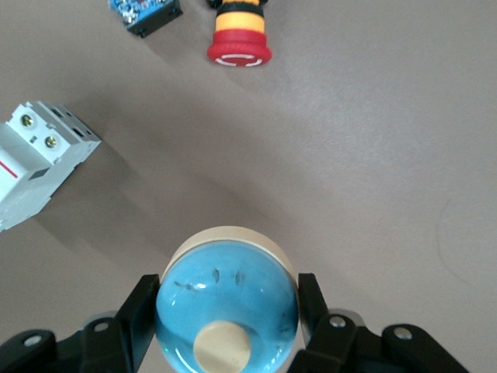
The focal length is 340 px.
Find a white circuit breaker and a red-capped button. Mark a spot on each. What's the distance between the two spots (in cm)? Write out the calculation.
White circuit breaker: pixel (22, 158), depth ≈ 17.6 cm
Red-capped button: pixel (237, 46), depth ≈ 18.8 cm
Offset in the image plane ≈ 12.9 cm
Depth offset = 18.8 − 17.6 = 1.2 cm
Total distance = √(offset in the image plane² + depth offset²) = √(12.9² + 1.2²) = 13.0 cm
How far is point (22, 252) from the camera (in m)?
0.244
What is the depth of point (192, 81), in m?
0.222
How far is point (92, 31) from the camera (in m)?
0.218
